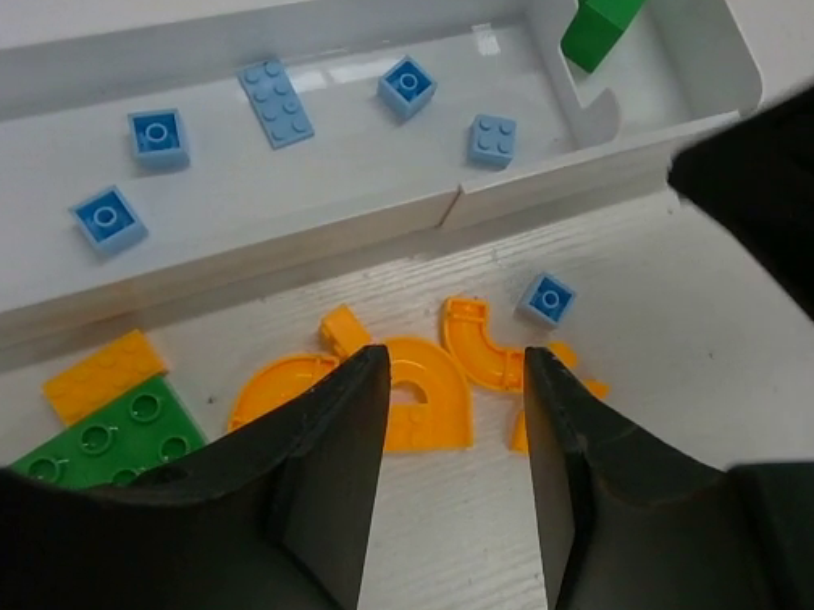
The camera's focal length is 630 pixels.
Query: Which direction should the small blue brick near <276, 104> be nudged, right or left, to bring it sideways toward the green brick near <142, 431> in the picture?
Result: Left.
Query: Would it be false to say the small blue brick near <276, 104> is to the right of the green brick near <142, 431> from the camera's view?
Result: No.
